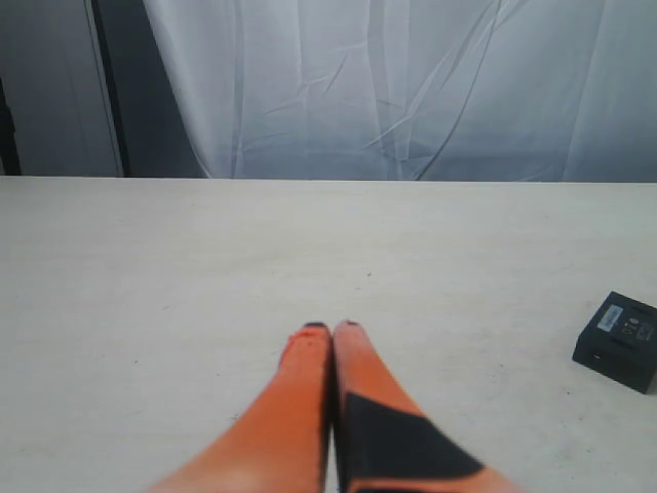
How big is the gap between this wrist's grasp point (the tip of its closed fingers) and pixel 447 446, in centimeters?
5.2

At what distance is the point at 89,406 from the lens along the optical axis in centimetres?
35.2

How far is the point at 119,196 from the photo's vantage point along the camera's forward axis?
642mm

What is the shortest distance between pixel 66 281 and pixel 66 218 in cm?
13.7

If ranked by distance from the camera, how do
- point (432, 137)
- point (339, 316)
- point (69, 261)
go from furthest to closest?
point (432, 137) → point (69, 261) → point (339, 316)

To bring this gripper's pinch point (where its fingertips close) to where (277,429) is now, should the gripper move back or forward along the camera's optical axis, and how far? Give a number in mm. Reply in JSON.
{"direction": "back", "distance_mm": 47}

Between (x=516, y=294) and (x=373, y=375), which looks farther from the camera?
(x=516, y=294)

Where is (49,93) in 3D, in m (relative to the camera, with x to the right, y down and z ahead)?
(-0.541, -0.254, 0.998)

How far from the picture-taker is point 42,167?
42.06 inches

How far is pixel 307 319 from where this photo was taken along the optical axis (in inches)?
17.23

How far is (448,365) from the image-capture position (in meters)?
0.395

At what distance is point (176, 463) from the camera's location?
12.39 inches

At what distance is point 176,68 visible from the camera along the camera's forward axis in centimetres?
70.4

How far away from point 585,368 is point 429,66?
0.480m

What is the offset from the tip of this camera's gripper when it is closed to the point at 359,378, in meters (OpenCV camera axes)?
(0.004, -0.005, -0.031)

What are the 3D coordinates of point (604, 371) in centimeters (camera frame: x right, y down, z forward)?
(21.0, 11.2, 38.7)

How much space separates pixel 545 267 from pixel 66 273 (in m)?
0.475

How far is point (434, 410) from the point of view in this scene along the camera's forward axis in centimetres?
35.6

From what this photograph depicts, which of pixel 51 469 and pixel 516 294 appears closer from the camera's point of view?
pixel 51 469

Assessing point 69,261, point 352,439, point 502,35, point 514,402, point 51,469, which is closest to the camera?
point 352,439

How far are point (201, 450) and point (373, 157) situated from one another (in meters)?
0.559

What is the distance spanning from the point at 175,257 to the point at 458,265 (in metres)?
0.291

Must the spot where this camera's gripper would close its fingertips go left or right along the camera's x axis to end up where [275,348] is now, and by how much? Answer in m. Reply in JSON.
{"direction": "left", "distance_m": 0.043}

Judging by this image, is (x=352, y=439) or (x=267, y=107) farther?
(x=267, y=107)

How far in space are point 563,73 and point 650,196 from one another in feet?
0.690

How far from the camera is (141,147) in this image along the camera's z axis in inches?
42.08

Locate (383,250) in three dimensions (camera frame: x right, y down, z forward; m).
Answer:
(0.061, 0.028, 0.544)
